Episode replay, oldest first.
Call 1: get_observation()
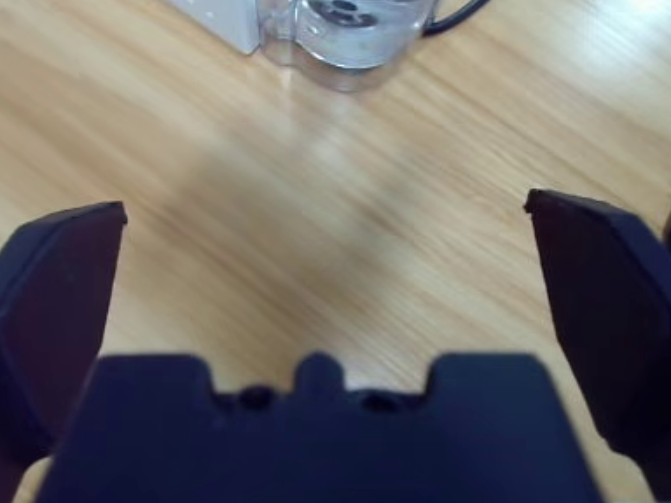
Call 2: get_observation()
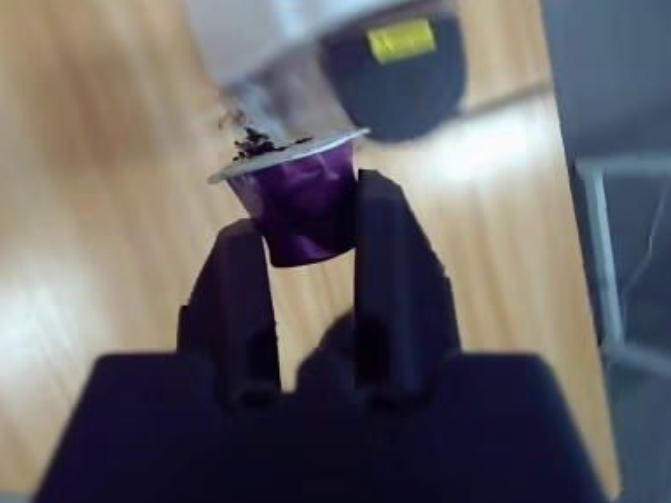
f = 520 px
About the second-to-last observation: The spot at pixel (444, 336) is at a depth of 10 inches.
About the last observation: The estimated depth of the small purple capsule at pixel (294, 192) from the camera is 4 inches.
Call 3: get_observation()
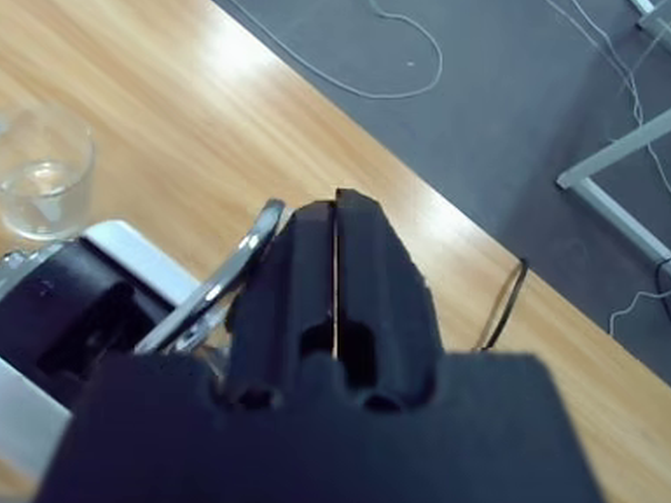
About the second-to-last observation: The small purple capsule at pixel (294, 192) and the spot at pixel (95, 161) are 12 inches apart.
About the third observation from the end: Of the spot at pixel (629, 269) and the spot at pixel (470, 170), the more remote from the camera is the spot at pixel (470, 170).
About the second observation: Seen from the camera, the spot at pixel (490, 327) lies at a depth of 24 inches.
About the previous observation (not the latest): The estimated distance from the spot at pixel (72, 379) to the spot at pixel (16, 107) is 8 inches.
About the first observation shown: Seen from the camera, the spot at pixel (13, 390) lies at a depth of 3 inches.
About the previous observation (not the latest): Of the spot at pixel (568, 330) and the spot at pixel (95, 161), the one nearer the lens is the spot at pixel (95, 161).
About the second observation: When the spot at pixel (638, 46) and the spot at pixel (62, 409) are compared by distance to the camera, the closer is the spot at pixel (62, 409).
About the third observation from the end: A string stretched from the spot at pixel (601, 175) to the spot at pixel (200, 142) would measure 8 inches.
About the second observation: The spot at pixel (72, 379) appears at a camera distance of 15 inches.
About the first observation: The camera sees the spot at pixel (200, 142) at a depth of 10 inches.
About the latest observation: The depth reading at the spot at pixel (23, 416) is 7 inches.
